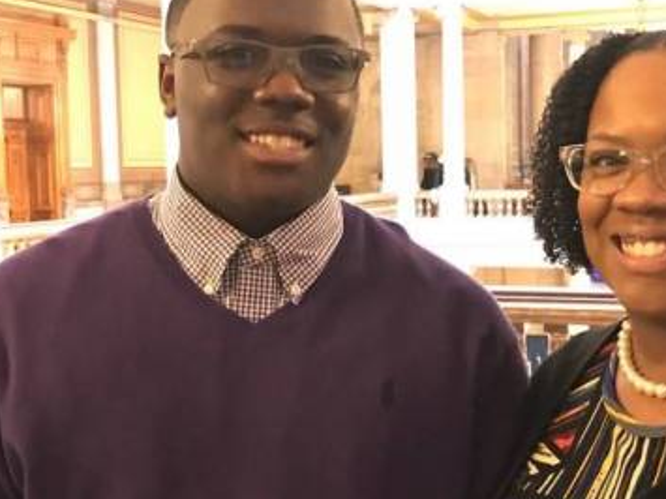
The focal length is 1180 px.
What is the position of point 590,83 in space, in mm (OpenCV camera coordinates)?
(341, -220, 1548)

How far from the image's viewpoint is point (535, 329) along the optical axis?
547cm

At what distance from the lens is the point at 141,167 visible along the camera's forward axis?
804 inches

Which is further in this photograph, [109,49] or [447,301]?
[109,49]

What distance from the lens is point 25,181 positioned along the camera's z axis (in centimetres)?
1861

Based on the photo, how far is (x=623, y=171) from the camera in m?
1.47

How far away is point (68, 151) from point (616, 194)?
708 inches

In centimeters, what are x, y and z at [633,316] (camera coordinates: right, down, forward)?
(40, 9, 154)

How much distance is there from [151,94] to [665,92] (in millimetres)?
19598

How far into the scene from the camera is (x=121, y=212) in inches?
63.1

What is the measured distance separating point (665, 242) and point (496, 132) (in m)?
23.9

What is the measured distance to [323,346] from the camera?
1450 millimetres

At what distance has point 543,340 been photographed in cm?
525

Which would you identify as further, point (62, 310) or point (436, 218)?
point (436, 218)

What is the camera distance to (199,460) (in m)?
1.42

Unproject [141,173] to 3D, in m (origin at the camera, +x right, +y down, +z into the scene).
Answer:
(-3.25, -1.30, 20.44)

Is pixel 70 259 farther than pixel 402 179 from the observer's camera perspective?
No

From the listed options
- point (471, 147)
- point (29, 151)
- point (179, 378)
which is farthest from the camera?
point (471, 147)

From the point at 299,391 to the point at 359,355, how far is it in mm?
88

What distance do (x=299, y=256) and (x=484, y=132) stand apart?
23951mm

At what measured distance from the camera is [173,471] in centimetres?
143

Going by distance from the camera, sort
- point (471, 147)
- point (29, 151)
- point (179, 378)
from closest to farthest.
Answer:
point (179, 378)
point (29, 151)
point (471, 147)

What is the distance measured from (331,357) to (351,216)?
0.26 m
